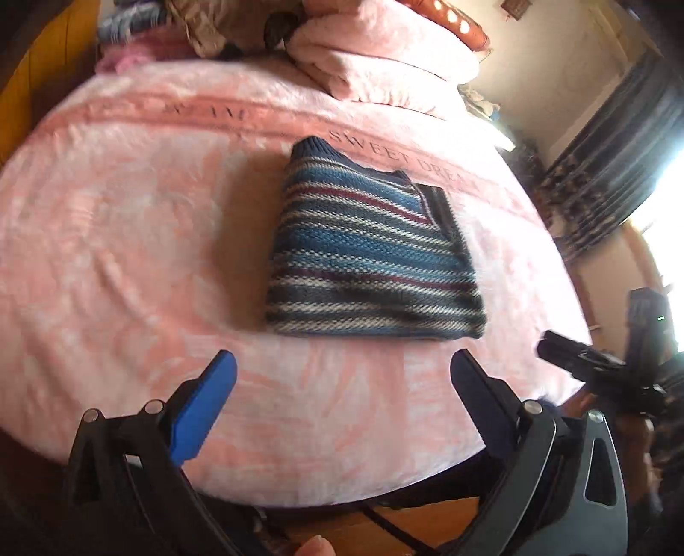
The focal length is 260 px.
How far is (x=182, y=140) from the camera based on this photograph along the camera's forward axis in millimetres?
324

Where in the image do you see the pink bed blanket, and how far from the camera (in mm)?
(127,239), 225 mm

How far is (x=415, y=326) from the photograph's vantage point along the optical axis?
27.2 cm

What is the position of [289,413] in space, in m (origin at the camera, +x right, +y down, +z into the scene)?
(-0.050, 0.120, 0.216)

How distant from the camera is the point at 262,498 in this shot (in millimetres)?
163

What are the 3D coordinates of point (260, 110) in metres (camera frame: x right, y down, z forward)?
(-0.166, -0.341, 0.428)

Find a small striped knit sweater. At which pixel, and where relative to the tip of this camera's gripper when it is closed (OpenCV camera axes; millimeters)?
(367, 256), offset (25, -61, 138)

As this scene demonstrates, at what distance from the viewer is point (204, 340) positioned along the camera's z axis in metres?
0.220

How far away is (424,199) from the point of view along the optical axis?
14.56 inches

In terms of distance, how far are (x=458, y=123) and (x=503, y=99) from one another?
4.663 feet

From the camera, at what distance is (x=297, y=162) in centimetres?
29.8

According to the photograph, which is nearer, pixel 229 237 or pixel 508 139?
pixel 229 237

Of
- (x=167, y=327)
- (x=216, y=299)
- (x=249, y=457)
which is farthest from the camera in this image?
(x=216, y=299)

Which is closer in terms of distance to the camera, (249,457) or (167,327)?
(249,457)

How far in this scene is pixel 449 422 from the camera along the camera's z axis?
0.872ft

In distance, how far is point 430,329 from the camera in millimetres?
277

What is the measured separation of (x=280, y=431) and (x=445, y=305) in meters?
0.220

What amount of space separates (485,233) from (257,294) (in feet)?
1.579

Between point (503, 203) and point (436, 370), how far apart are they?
0.606 metres
